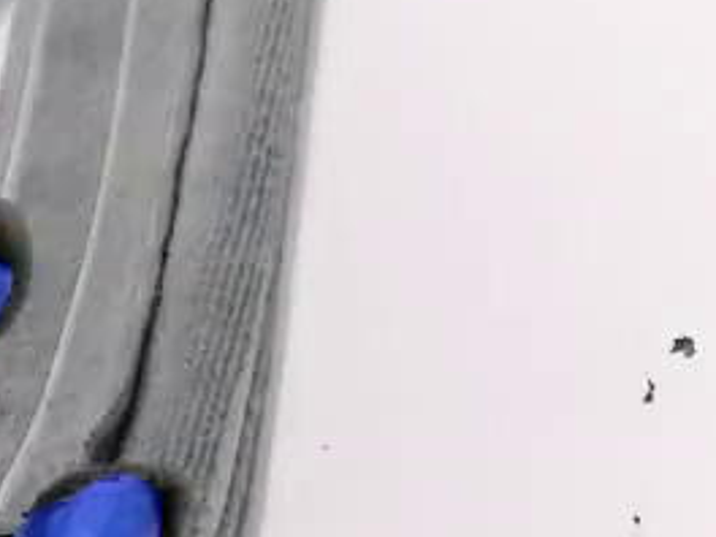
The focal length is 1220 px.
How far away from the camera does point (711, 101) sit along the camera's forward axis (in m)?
0.193

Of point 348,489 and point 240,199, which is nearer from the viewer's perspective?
point 348,489

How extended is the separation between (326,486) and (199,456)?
25 mm

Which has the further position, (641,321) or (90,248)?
(90,248)

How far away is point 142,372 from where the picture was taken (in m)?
0.228

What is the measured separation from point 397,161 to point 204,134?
0.159 feet

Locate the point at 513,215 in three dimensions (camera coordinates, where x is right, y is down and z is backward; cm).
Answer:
(2.5, -0.8, -20.4)

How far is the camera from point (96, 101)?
283mm

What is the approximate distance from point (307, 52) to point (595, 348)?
0.339 feet

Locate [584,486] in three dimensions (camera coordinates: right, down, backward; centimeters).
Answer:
(3.2, 3.1, -17.4)

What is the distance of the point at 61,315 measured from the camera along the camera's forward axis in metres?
0.248

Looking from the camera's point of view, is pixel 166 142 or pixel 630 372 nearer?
pixel 630 372

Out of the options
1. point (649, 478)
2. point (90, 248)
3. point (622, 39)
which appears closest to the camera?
point (649, 478)

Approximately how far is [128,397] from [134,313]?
18mm

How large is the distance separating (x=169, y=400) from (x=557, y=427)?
0.074 m

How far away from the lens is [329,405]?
0.208 meters

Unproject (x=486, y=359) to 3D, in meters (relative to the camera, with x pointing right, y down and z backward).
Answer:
(0.020, 0.014, -0.194)

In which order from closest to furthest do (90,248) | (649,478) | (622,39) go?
(649,478)
(622,39)
(90,248)

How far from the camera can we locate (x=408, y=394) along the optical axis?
0.655ft

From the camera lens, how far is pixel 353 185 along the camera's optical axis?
0.230m

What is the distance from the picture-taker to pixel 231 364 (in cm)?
22.0

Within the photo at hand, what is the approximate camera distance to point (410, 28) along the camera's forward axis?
0.791 ft

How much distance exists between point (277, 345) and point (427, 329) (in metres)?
0.032
